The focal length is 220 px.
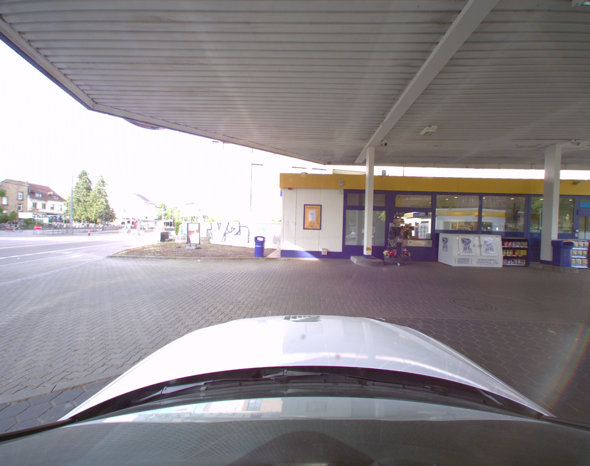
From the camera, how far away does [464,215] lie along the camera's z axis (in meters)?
13.6

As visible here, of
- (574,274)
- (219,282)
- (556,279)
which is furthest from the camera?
(574,274)

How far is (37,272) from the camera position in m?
7.84

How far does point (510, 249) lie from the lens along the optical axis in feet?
28.2

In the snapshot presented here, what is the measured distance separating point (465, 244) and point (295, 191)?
6.83m

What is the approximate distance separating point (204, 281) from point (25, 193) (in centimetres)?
9239

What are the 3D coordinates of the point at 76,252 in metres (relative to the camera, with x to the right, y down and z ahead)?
(-13.95, 1.29, 13.84)

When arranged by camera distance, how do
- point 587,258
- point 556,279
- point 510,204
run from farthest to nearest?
point 510,204 → point 587,258 → point 556,279

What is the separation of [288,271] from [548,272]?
8.76m

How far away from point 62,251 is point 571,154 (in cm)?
2681

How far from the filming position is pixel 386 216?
366 inches

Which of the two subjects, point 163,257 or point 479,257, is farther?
point 163,257

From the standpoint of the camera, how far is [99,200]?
6376 centimetres

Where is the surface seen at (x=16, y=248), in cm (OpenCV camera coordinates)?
(-1819, 107, 1422)

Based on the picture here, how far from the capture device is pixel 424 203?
1253cm

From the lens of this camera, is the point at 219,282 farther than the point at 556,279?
No

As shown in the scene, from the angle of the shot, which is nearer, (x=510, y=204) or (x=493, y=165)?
(x=493, y=165)

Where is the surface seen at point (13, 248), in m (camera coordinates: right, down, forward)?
(-18.21, 1.07, 14.05)

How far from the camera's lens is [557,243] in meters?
7.83

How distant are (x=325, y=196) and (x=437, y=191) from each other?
4.65 m

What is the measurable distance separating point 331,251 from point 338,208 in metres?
1.83

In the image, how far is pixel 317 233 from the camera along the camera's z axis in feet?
30.7

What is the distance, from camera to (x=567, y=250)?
8371mm
